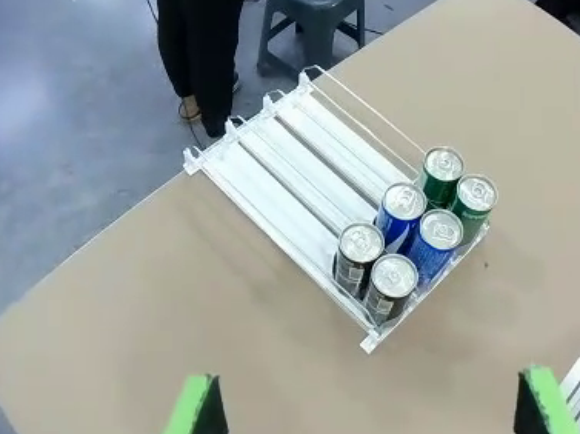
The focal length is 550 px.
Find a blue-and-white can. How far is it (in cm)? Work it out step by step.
Position in the image: (405, 203)
Edge pixels: (385, 237), (414, 185)
Apparent size = √((414 − 385)² + (237 − 185)²) = 60 px
Actual size ≈ 7.1 cm
Distance = focal length × actual size / apparent size = 550 × 7.1 / 60 = 65.1 cm
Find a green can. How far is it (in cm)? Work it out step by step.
Position in the image: (477, 196)
Edge pixels: (454, 201), (487, 217)
Apparent size = √((487 − 454)² + (217 − 201)²) = 37 px
Actual size ≈ 4.4 cm
Distance = focal length × actual size / apparent size = 550 × 4.4 / 37 = 65.4 cm
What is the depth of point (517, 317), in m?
0.736
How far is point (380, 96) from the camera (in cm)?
89.4
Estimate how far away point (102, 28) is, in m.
2.066
